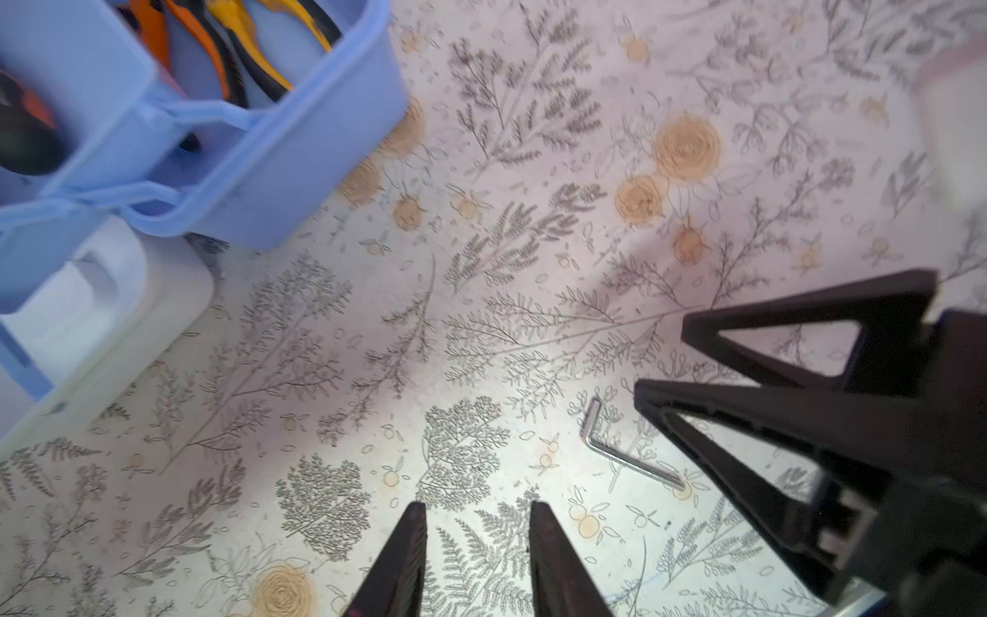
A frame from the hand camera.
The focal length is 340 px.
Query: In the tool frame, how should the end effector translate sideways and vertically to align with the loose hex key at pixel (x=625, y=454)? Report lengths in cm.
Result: right 8.8, down 6.9
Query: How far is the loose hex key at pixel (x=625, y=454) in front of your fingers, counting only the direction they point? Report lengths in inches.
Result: 3.4
